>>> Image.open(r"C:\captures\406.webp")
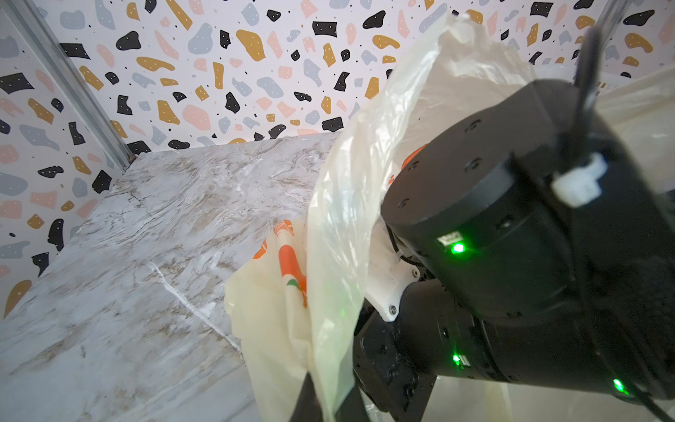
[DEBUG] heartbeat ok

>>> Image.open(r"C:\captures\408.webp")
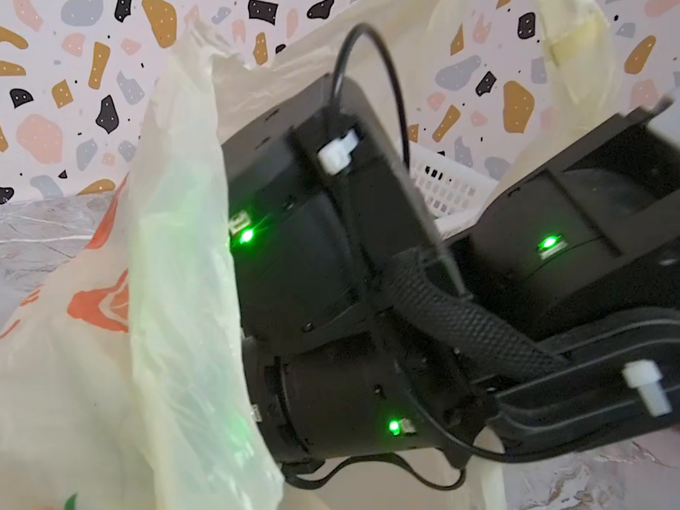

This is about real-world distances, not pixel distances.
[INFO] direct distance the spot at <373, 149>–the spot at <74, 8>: 58 cm
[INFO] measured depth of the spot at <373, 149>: 14 cm
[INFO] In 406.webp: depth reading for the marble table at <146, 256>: 35 cm
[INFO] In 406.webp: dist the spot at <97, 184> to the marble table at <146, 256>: 32 cm
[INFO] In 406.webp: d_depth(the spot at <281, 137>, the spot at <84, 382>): 39 cm
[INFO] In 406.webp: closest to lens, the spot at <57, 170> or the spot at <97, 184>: the spot at <57, 170>
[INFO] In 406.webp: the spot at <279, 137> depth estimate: 63 cm
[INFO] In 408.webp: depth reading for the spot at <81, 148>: 63 cm
